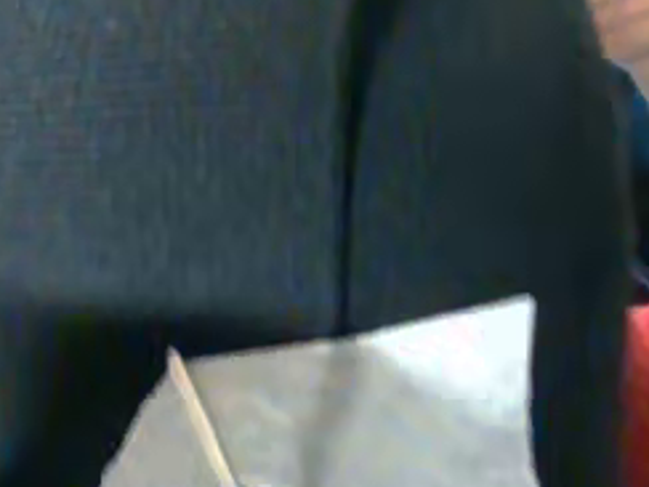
Q1. Please tell me the depth of the black T-shirt at pixel (190,150) as seen from the camera. Give it in centimeters. A rough figure will do. Leave out the unit.
A1. 7

Q2. How far is point (168,355) from me, looking through this camera? Give it in centimeters. A rough figure will do. Leave out the unit.
A2. 7

Q3. From this vantage point, how far off is point (512,347)? Give it in centimeters. A rough figure will do. Leave out the unit.
A3. 7

Q4. i need the depth for point (227,352)
Give it in centimeters. A rough figure will do. Leave out the unit.
A4. 7

Q5. Does point (230,440) fall at a range of less than 10 centimeters from the camera?
A5. yes

Q6. If you measured straight from point (230,440) to the black T-shirt at pixel (190,150) with a ruler, what would you get? Give it in centimeters. A rough figure will do. Leave out the unit.
A6. 2

Q7. From the camera, how far is point (565,323)? Give it in centimeters. A rough figure will do. Leave out the unit.
A7. 7

Q8. depth from camera for point (246,376)
Give it in centimeters. A rough figure will do. Leave out the unit.
A8. 7

